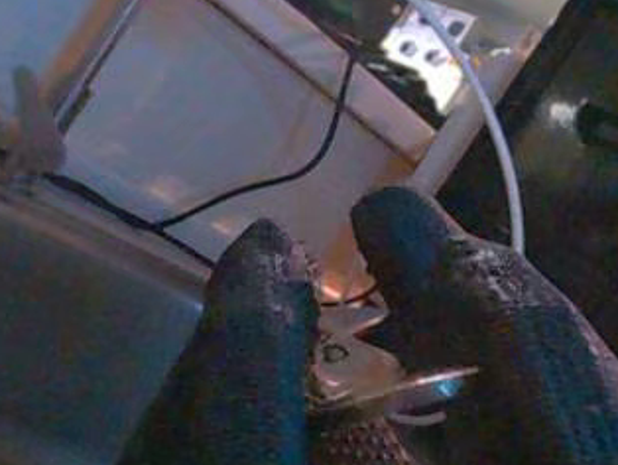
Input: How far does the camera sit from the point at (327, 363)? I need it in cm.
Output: Approximately 10.3 centimeters
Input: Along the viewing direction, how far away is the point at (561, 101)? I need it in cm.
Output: Approximately 65.5 centimeters
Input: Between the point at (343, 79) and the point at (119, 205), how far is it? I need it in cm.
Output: Approximately 22.1 centimeters
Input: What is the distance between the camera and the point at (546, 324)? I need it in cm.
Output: Approximately 7.3 centimeters
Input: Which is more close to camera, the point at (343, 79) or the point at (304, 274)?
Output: The point at (304, 274)
